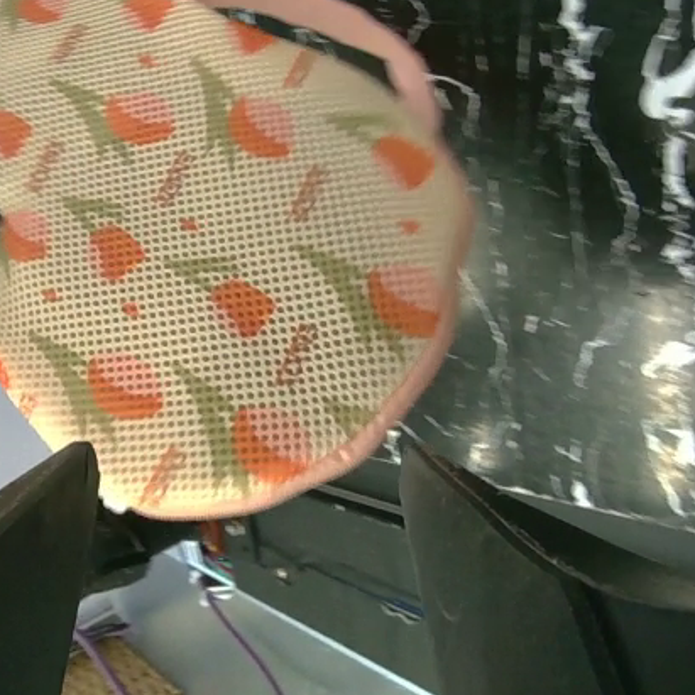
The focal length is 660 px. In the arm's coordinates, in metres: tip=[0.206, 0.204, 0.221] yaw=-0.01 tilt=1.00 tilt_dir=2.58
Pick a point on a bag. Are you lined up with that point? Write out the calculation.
Bag: at (208, 293)
Where the gripper would land, going straight down: (660, 289)
Error right in the image: about -0.085 m
Error up in the image: about 0.007 m
Image right, in the arm's axes = (cos(yaw), sin(yaw)) = (cos(-0.01), sin(-0.01)) = (1.000, -0.010)
Image up, in the arm's axes = (-sin(yaw), cos(yaw)) = (0.010, 1.000)
Move = error right * image right + error up * image up = -0.085 * (1.000, -0.010) + 0.007 * (0.010, 1.000) = (-0.085, 0.008) m
New position = tip + move = (0.206, 0.204) + (-0.085, 0.008) = (0.121, 0.212) m
Length of the move = sqrt((-0.085)^2 + 0.008^2) = 0.085 m
Lined up (within 0.02 m)? 0.085 >= 0.02, so no
